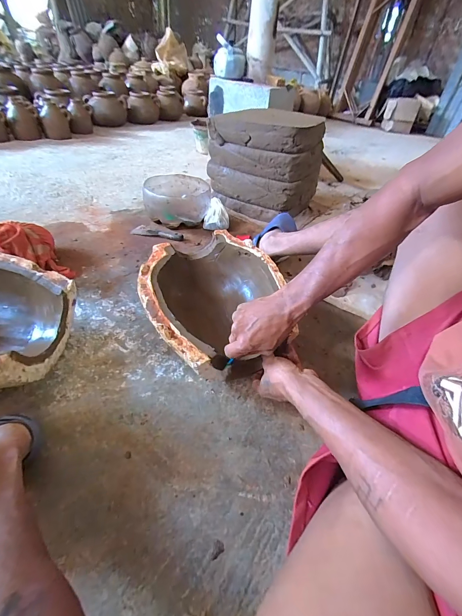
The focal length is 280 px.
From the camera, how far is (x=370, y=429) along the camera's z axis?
0.31 metres

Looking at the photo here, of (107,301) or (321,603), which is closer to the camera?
(321,603)

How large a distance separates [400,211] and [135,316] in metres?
0.57

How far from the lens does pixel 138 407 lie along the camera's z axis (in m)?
0.53

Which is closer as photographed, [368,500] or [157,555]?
[368,500]

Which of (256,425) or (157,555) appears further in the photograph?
(256,425)

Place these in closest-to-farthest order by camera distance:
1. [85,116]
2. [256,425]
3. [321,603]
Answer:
[321,603], [256,425], [85,116]

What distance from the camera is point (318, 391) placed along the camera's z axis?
38.1cm

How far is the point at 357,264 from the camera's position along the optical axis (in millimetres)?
407

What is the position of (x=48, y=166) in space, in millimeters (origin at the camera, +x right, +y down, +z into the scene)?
(-895, -698, 1364)

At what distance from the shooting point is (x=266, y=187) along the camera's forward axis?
1.01 m

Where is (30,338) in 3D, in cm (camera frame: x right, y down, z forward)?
(-38.5, 5.7, 55.0)

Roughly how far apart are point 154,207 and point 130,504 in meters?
0.85

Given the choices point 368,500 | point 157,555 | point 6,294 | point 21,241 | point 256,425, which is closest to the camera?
point 368,500

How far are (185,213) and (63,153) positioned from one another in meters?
1.11

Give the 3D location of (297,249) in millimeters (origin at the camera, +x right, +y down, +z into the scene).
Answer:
(173, -154, 729)

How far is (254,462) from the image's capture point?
0.47 metres

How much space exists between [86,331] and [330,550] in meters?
0.59

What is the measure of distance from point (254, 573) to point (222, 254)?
0.57m

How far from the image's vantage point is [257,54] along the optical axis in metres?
1.29

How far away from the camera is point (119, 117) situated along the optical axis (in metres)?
2.10

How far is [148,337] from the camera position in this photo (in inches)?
25.41

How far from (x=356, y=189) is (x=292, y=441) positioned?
136.6 cm
